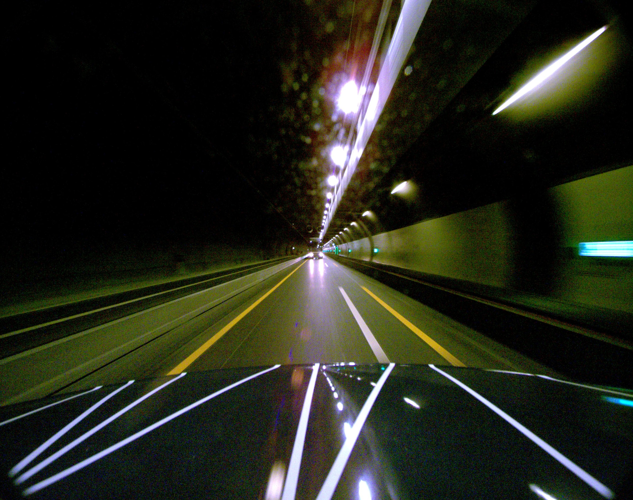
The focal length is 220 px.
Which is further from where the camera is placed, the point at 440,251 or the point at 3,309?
the point at 440,251

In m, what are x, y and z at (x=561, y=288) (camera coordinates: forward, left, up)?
(5.80, -6.37, -0.95)

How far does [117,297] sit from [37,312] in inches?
93.7

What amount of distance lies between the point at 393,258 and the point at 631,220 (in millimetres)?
14586

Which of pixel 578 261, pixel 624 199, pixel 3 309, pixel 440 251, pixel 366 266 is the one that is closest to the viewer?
pixel 624 199

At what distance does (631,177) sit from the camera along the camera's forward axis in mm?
4356

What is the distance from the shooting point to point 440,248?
11.8 metres

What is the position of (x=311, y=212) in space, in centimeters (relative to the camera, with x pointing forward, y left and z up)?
(3750, 109, 678)

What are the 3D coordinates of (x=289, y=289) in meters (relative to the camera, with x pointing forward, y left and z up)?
(9.64, 1.21, -1.62)

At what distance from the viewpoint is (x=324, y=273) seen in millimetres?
15497

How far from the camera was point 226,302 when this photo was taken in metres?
7.24

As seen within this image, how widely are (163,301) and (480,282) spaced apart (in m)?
12.0

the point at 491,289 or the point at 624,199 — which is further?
the point at 491,289

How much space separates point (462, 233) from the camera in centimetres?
984

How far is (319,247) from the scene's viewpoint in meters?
42.1

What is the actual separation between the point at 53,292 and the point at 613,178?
55.9 feet

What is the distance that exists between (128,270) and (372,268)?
15792 millimetres

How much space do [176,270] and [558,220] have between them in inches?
765

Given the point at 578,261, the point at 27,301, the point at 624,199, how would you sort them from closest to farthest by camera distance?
the point at 624,199 < the point at 578,261 < the point at 27,301

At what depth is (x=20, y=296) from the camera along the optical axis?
25.0 ft

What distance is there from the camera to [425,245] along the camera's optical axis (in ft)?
44.2

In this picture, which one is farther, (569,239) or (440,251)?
(440,251)

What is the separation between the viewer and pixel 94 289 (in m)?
10.0
